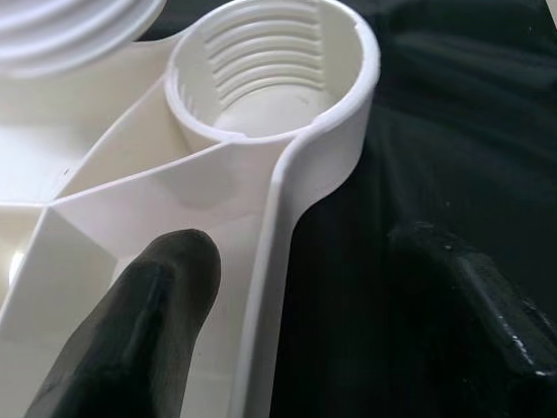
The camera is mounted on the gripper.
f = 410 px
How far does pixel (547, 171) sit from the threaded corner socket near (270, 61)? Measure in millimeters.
Approximately 87 mm.

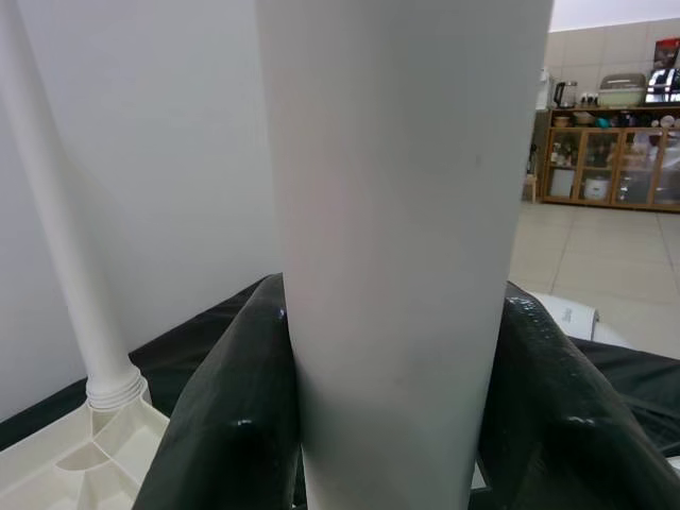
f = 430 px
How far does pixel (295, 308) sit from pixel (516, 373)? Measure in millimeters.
Approximately 33 mm.

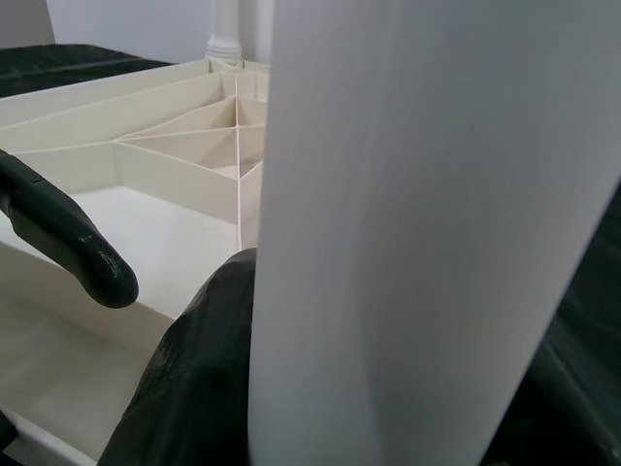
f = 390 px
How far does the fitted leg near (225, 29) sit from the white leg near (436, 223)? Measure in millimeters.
Approximately 528 mm.

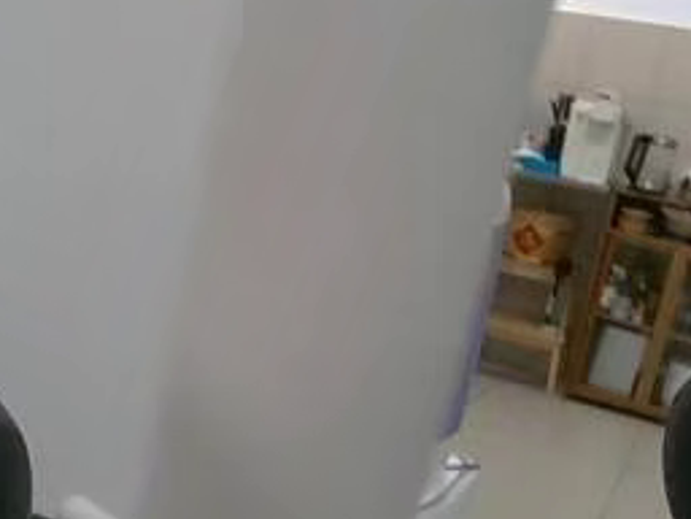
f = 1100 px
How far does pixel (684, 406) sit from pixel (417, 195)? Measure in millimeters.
Approximately 32 mm.

